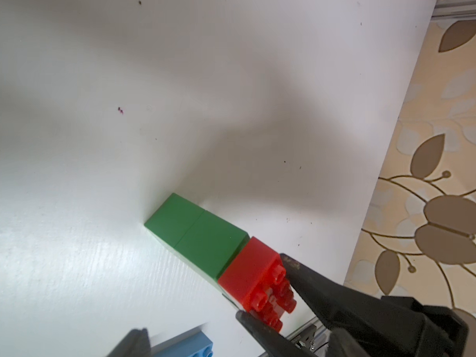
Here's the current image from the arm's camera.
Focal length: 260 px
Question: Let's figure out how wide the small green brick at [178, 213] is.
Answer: About 3.1 cm, judging by the image.

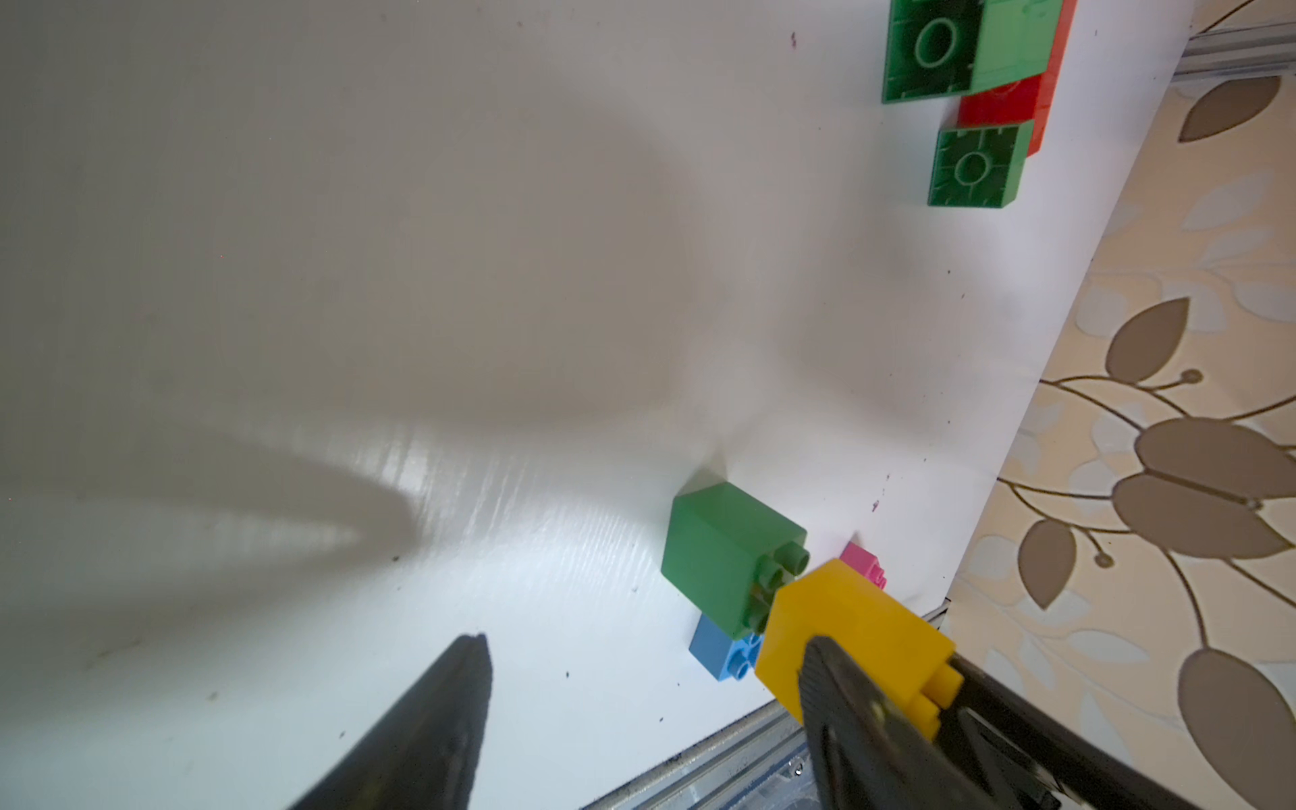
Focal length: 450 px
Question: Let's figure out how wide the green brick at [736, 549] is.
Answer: About 4.1 cm, judging by the image.

